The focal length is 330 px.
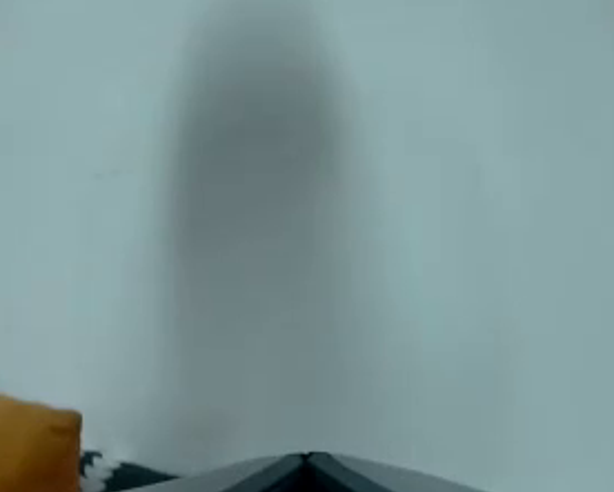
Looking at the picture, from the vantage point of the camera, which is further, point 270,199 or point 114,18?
point 114,18

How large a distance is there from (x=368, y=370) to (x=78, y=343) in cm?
37.7

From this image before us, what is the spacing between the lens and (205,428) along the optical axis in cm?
33.1

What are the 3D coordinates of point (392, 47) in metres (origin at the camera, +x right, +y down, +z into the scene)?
(0.090, -0.214, 0.335)

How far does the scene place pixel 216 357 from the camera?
0.339 meters

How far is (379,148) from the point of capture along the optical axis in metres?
0.326

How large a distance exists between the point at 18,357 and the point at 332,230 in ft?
1.726

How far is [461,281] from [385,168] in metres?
0.130

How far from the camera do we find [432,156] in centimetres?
31.2

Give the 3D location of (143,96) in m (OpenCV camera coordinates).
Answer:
(-0.213, -0.200, 0.408)

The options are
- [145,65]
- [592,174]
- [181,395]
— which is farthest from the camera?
[145,65]

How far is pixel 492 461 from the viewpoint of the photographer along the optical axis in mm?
259

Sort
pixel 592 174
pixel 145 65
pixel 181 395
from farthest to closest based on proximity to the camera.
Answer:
1. pixel 145 65
2. pixel 181 395
3. pixel 592 174

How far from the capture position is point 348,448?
0.964 feet

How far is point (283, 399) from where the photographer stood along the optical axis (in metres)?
0.316

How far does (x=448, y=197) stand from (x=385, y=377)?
0.594 ft

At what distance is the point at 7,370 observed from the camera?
1.401 ft

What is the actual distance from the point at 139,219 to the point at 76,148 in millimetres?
176

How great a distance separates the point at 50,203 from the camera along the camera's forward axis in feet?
1.422

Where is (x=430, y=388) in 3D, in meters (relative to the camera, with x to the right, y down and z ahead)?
(0.117, 0.132, 0.285)

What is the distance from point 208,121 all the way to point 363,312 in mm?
276

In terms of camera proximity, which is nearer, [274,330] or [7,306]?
[274,330]

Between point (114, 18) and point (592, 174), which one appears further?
point (114, 18)
